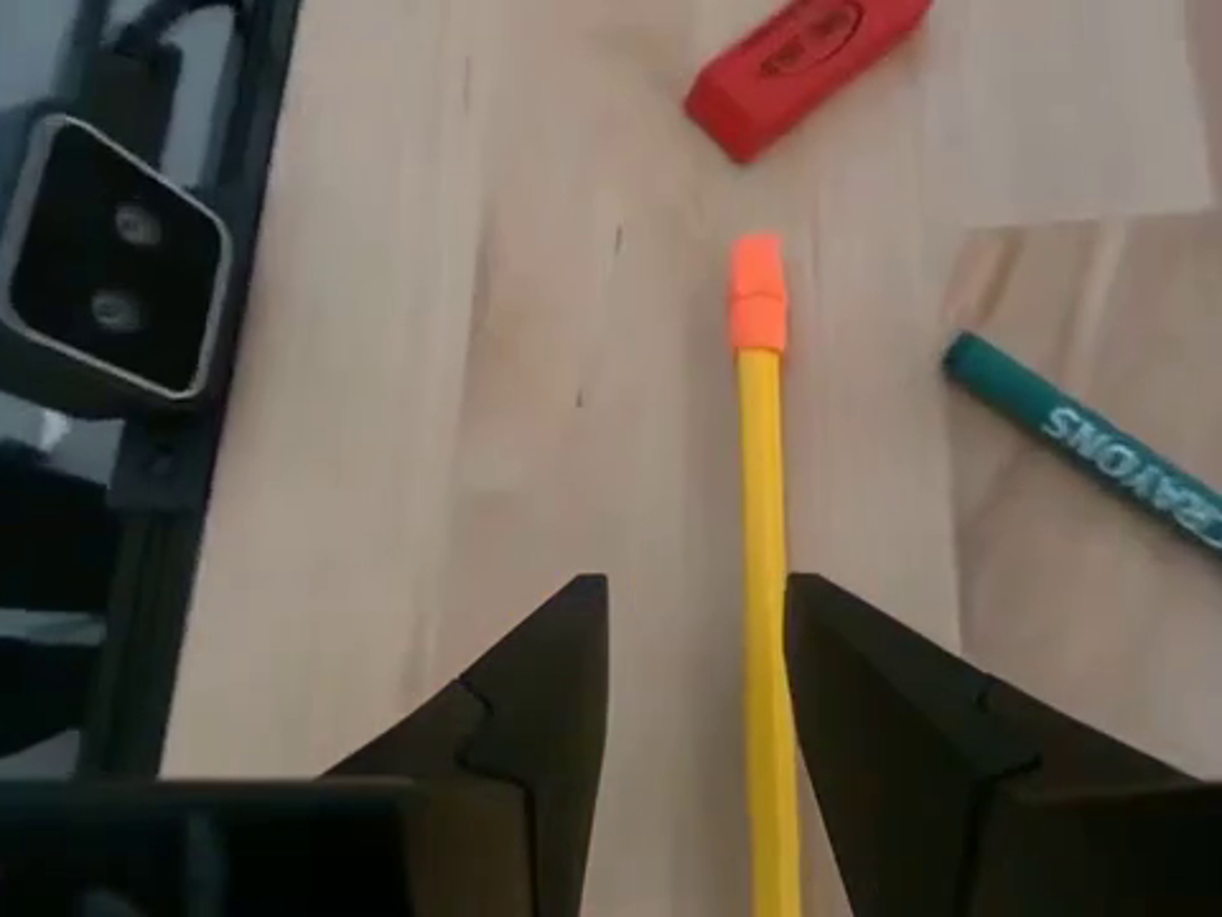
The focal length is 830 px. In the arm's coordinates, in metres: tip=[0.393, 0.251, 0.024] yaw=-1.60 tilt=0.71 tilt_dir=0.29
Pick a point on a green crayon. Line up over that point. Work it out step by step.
Green crayon: at (1200, 510)
Going straight down, the gripper lands at: (744, 633)
Gap right in the picture ≈ 0.071 m
Gap up in the picture ≈ 0.016 m
Picture right, in the arm's axes = (cos(yaw), sin(yaw)) = (cos(-1.60), sin(-1.60)) = (-0.029, -1.000)
Picture up, in the arm's axes = (-sin(yaw), cos(yaw)) = (1.000, -0.029)
Move = gap right · picture right + gap up · picture up = 0.071 · (-0.029, -1.000) + 0.016 · (1.000, -0.029) = (0.014, -0.071) m
Target = tip + move = (0.393, 0.251) + (0.014, -0.071) = (0.407, 0.180) m
Distance to move = √(0.014² + (-0.071)²) = 0.072 m
Lined up to begin with (within 0.02 m)? 0.072 ≥ 0.02, so no
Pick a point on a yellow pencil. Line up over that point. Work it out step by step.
Yellow pencil: at (765, 561)
Going straight down, the gripper lands at: (744, 633)
Gap right in the picture ≈ 0.005 m
Gap up in the picture ≈ 0.011 m
Picture right, in the arm's axes = (cos(yaw), sin(yaw)) = (cos(-1.60), sin(-1.60)) = (-0.029, -1.000)
Picture up, in the arm's axes = (-sin(yaw), cos(yaw)) = (1.000, -0.029)
Move = gap right · picture right + gap up · picture up = 0.005 · (-0.029, -1.000) + 0.011 · (1.000, -0.029) = (0.011, -0.005) m
Target = tip + move = (0.393, 0.251) + (0.011, -0.005) = (0.404, 0.246) m
Distance to move = √(0.011² + (-0.005)²) = 0.012 m
Lined up to begin with (within 0.02 m)? 0.012 < 0.02, so yes
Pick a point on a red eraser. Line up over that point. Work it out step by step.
Red eraser: at (810, 72)
Going straight down, the gripper lands at: (744, 633)
Gap right in the picture ≈ 0.018 m
Gap up in the picture ≈ 0.110 m
Picture right, in the arm's axes = (cos(yaw), sin(yaw)) = (cos(-1.60), sin(-1.60)) = (-0.029, -1.000)
Picture up, in the arm's axes = (-sin(yaw), cos(yaw)) = (1.000, -0.029)
Move = gap right · picture right + gap up · picture up = 0.018 · (-0.029, -1.000) + 0.110 · (1.000, -0.029) = (0.109, -0.021) m
Target = tip + move = (0.393, 0.251) + (0.109, -0.021) = (0.502, 0.230) m
Distance to move = √(0.109² + (-0.021)²) = 0.111 m
Lined up to begin with (within 0.02 m)? 0.111 ≥ 0.02, so no
